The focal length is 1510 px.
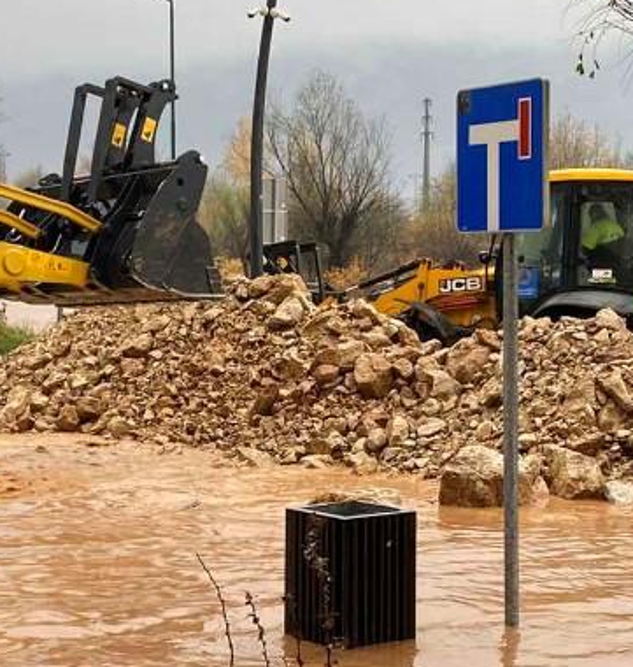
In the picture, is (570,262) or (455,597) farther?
(570,262)

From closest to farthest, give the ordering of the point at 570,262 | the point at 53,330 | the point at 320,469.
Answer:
the point at 320,469
the point at 570,262
the point at 53,330

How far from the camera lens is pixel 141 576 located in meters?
10.2

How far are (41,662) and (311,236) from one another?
42.5m

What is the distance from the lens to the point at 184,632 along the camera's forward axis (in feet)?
27.6

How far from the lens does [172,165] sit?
45.7ft

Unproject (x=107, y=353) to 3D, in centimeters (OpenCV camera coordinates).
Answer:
(-296, 29, 2136)

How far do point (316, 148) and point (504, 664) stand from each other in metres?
42.2

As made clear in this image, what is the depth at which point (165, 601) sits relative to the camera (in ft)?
30.6

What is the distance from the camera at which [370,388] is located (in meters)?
18.4

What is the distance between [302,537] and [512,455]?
1214 millimetres

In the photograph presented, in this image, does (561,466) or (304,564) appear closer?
(304,564)

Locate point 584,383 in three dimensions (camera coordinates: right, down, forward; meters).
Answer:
(2.96, 0.55, 16.62)

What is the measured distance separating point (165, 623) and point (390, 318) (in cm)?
1208

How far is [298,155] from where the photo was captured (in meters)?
49.1

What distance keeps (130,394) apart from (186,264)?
21.1ft

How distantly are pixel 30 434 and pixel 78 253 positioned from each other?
6.40 m

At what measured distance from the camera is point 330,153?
4936cm

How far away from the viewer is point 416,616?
8653 millimetres

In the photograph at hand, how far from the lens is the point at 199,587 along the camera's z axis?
9.84 meters

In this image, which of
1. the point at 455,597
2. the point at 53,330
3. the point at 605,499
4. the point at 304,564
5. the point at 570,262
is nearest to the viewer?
the point at 304,564

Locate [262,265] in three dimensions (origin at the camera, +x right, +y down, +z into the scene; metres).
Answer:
(-0.82, -1.01, 22.73)

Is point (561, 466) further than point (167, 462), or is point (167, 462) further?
point (167, 462)
